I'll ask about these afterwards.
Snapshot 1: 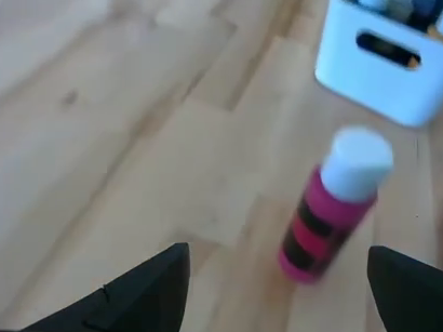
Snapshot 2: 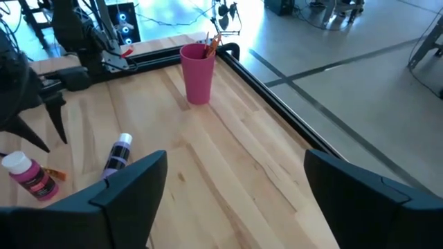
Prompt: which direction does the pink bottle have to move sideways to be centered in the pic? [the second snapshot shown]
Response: right

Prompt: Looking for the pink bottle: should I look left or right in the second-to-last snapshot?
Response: right

